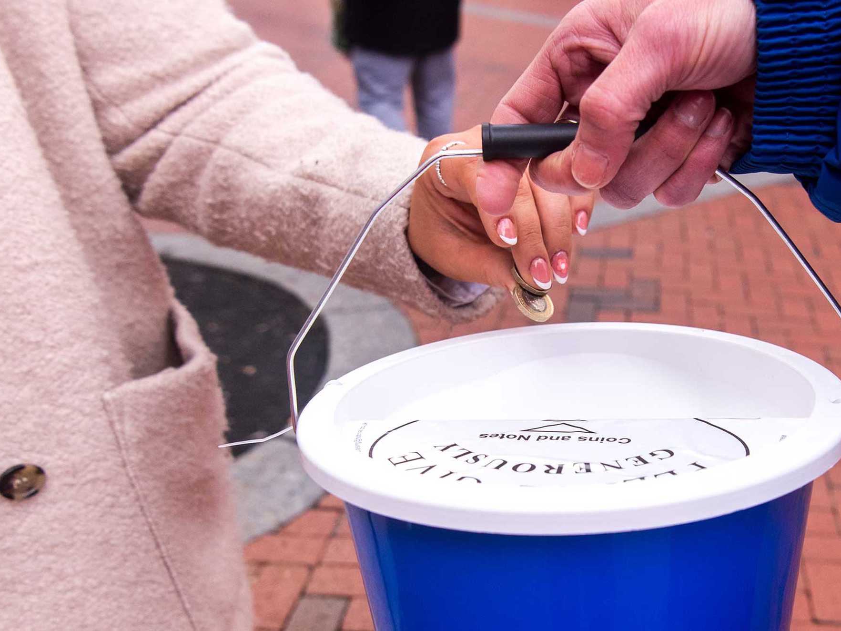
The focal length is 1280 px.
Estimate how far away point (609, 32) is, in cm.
56.3
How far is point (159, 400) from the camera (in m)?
0.584
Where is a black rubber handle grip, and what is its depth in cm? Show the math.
Location: (530, 138)
Edge pixels: (481, 145), (649, 127)
Apparent span = sqrt((649 - 481)**2 + (145 - 127)**2) = 169 px
Real span ~ 7.2 cm
Distance from the camera = focal length * real span / apparent span = 1280 * 7.2 / 169 = 54.5 cm
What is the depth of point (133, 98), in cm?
64.3
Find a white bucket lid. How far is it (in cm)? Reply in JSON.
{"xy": [575, 430], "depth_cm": 55.6}
